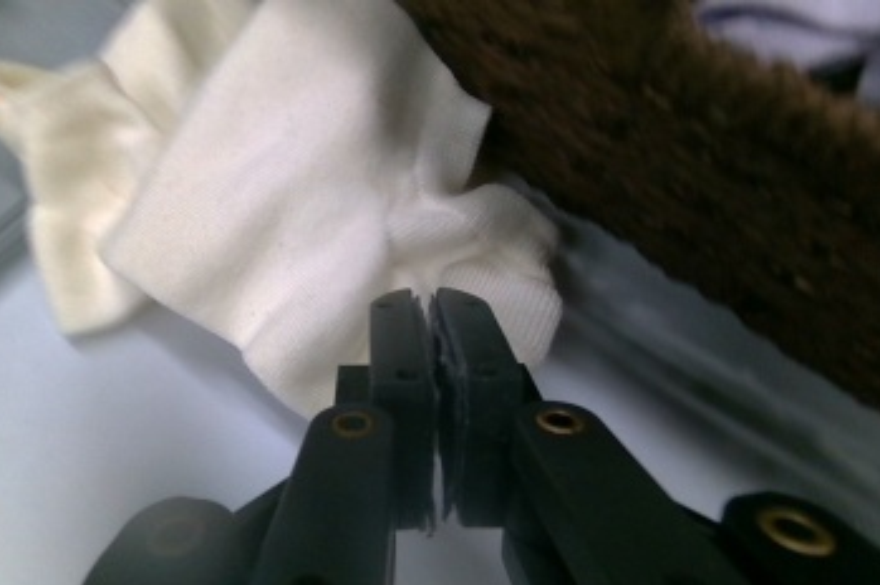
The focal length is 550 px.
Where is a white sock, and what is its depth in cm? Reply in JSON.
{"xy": [306, 210], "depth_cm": 11.3}
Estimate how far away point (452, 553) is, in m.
0.115
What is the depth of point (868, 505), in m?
0.109
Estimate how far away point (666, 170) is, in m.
0.110
